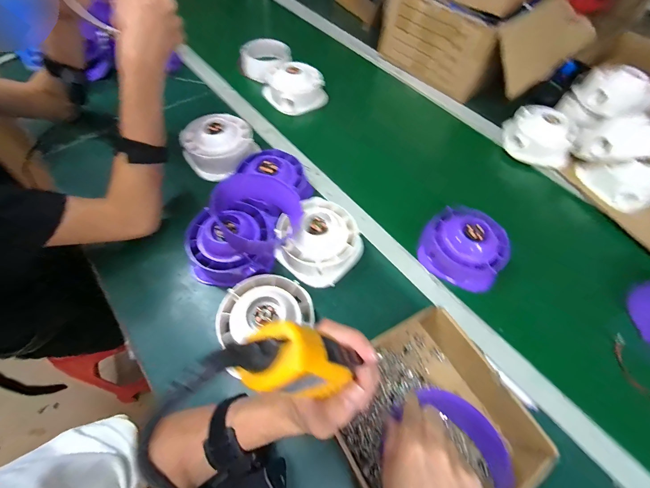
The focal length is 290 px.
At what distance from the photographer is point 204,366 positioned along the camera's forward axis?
124 millimetres

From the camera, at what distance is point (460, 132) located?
88.8 centimetres

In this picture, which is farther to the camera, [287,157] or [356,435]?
[287,157]

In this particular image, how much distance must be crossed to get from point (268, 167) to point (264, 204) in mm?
78

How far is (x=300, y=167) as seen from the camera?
566 millimetres

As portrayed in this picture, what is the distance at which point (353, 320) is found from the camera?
471mm

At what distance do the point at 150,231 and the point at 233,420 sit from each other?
0.360 metres

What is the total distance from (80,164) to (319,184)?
57.0cm

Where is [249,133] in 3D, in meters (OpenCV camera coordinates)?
(-0.154, -0.225, 0.599)

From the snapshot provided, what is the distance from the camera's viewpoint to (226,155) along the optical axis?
580 mm

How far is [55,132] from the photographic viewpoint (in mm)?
660

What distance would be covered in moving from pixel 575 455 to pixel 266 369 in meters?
0.502

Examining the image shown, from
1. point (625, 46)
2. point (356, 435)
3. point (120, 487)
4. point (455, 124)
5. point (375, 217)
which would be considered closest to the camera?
point (120, 487)

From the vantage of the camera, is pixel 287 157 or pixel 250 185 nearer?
pixel 250 185

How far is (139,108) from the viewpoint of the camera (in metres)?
0.433

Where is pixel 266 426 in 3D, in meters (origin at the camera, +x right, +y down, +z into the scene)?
(-0.057, 0.176, 0.285)

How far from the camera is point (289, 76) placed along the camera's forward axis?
0.706 meters

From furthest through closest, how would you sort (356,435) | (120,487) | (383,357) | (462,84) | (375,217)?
(375,217)
(462,84)
(383,357)
(356,435)
(120,487)

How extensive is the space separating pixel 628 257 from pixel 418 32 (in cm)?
69.3

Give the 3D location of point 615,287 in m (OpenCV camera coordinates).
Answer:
(0.572, 0.085, 0.580)

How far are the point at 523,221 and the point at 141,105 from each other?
87.0cm

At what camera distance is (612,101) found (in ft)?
2.118

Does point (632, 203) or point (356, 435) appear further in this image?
point (632, 203)
